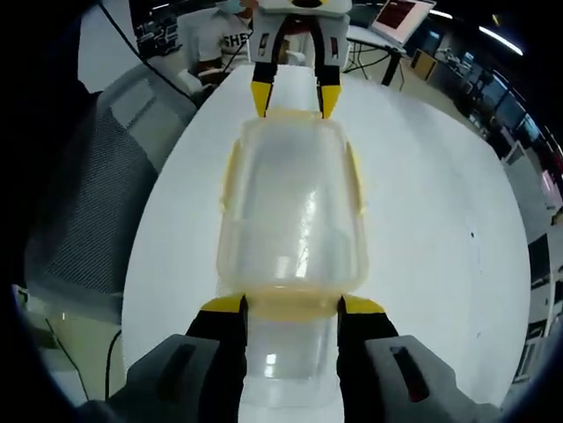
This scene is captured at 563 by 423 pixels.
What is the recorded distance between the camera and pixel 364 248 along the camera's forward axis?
212 mm

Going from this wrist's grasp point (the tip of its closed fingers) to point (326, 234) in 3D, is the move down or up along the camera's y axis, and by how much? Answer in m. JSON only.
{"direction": "up", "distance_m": 0.035}

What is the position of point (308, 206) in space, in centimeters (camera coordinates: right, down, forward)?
(2.0, -0.8, 19.3)

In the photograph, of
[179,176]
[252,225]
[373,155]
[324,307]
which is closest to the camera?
[324,307]

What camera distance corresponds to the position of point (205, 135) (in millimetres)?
287

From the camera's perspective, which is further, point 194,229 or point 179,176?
point 179,176

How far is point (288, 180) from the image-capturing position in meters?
0.203

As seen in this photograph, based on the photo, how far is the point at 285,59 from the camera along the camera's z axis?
2.377 ft

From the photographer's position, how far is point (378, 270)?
207 millimetres

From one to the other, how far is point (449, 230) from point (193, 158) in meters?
0.448

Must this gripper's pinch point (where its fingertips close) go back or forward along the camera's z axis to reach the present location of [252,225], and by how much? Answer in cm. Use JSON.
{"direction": "forward", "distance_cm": 5.7}

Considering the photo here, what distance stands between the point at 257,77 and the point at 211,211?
0.170 m

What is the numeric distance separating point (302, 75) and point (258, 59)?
0.358m

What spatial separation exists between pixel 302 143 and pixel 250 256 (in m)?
0.144

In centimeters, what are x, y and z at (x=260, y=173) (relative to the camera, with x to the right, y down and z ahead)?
(-3.2, -4.7, 20.7)

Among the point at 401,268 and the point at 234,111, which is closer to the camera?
the point at 401,268

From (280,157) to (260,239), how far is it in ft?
0.323

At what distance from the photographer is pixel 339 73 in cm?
14.8

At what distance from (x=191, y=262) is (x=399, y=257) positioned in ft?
0.875

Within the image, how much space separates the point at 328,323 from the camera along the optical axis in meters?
0.179

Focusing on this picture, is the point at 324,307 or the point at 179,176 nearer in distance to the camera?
the point at 324,307

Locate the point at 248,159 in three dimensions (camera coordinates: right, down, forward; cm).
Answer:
(-4.8, -6.5, 21.3)

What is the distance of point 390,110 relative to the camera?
0.366 metres

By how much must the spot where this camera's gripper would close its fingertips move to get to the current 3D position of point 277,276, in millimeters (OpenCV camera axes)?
(-21, -1, 32)

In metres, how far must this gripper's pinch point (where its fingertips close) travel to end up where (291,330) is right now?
0.084

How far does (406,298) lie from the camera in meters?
0.192

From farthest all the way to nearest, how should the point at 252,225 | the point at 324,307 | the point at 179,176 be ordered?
the point at 179,176 > the point at 252,225 > the point at 324,307
